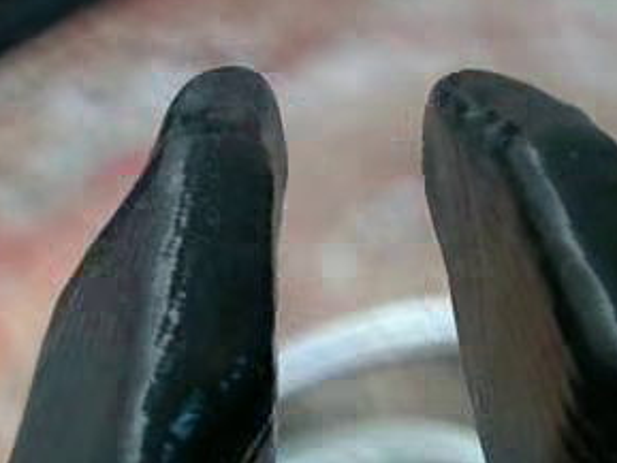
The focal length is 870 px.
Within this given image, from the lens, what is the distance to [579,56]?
0.386 metres

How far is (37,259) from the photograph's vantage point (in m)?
0.436

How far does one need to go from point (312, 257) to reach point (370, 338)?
0.430ft

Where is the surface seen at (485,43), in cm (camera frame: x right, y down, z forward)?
(8.6, -9.2, 42.7)

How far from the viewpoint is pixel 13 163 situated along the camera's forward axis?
0.552 m

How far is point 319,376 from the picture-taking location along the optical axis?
215 mm

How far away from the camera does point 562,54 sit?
393 mm

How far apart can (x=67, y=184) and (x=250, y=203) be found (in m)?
0.446

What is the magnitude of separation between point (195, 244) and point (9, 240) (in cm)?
43.1

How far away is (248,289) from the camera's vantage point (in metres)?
0.062

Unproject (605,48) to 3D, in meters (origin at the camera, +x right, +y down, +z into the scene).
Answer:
(0.128, -0.080, 0.384)

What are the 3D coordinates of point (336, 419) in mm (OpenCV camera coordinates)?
(6, 44, 212)

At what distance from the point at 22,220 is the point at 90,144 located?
0.071 metres

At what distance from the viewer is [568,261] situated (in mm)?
66

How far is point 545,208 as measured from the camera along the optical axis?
6.9 cm

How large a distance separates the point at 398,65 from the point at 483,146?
0.375 m

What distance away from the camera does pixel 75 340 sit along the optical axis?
0.061 metres
